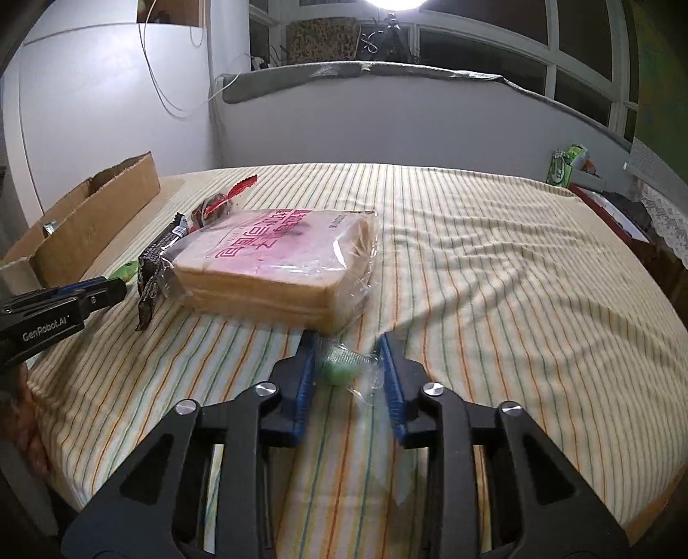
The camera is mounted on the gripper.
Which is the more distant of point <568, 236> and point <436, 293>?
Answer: point <568, 236>
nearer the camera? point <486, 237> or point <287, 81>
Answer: point <486, 237>
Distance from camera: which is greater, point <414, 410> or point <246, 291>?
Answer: point <246, 291>
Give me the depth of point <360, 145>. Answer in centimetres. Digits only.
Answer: 68.7
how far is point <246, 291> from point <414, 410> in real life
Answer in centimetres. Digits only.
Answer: 8.6
